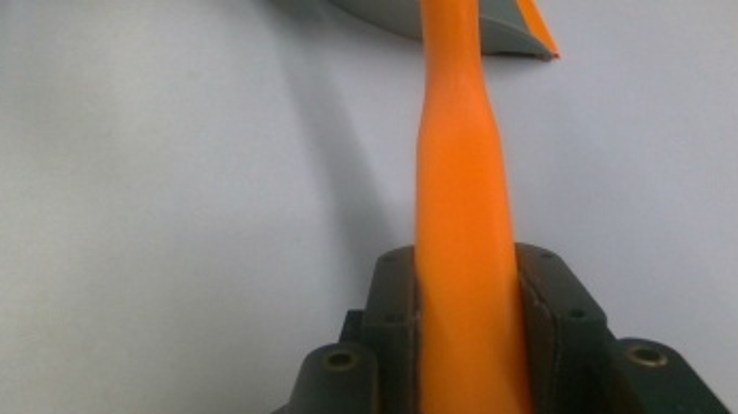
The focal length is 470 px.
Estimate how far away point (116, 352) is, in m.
0.140
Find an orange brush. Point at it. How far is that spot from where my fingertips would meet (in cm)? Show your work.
Where the fingertips would meet: pixel (458, 283), depth ≈ 11.2 cm
Orange brush: pixel (468, 322), depth ≈ 8.5 cm
Forward = object depth − fingertip depth = 8.5 − 11.2 = -2.7 cm
Right of the fingertips ≈ 0.0 cm
Down from the fingertips ≈ 0.6 cm
Straight-line distance = √(forward² + right² + down²) = √((-2.7)² + 0.0² + 0.6²) = 2.8 cm
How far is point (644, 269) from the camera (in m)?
0.189
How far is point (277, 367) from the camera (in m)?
0.146
